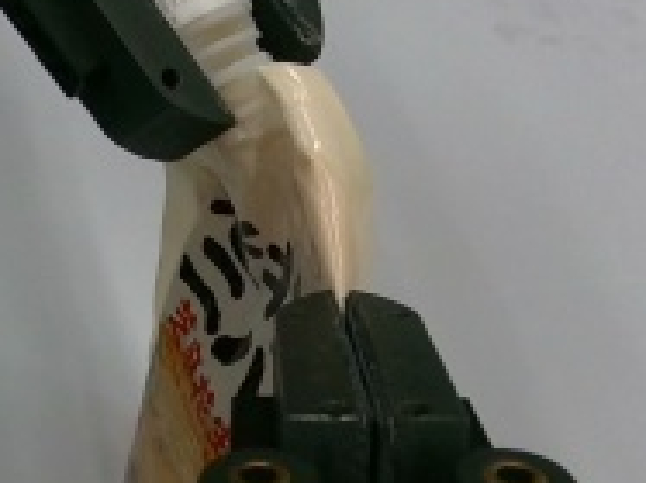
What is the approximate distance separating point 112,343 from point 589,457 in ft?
0.547

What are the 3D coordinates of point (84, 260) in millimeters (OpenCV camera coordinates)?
(-85, 7, 263)

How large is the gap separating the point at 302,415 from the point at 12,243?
0.706 feet

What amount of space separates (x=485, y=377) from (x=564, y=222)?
0.084m

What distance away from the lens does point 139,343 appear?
249 mm

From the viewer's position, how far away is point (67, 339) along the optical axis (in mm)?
245

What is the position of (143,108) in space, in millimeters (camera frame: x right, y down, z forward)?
(-28, -21, 118)

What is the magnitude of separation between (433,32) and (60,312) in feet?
0.720

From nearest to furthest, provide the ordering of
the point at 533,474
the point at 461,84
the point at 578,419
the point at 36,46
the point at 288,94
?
the point at 533,474 < the point at 288,94 < the point at 36,46 < the point at 578,419 < the point at 461,84

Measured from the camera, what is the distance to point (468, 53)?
0.362 m

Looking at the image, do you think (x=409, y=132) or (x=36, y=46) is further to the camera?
(x=409, y=132)

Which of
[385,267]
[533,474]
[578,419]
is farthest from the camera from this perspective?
[385,267]

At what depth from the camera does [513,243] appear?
0.995 ft

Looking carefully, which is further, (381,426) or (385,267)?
(385,267)

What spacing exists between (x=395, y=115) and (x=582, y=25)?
12.3cm

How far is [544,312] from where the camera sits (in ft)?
0.940

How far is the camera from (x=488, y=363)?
0.270m

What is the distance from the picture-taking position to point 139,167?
11.42 inches

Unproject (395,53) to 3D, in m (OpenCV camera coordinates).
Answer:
(0.032, -0.085, 0.353)

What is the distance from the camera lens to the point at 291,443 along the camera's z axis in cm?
7.7

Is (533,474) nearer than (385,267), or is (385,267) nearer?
(533,474)

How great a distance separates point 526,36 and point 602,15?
49 mm

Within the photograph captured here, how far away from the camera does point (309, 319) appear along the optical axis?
0.096 m
